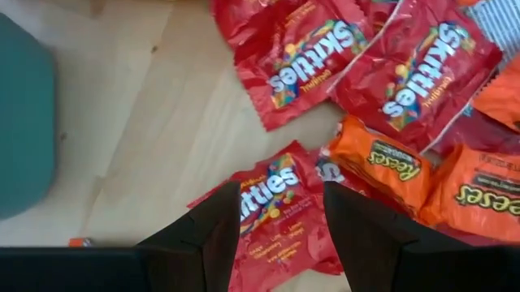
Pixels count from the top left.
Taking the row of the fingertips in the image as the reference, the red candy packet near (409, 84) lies above it.
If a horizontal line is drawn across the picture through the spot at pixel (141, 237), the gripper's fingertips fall above it.
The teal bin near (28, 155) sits 6 inches from the gripper's fingertips.
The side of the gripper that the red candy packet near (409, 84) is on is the right.
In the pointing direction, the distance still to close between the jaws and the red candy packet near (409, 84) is 2 inches.
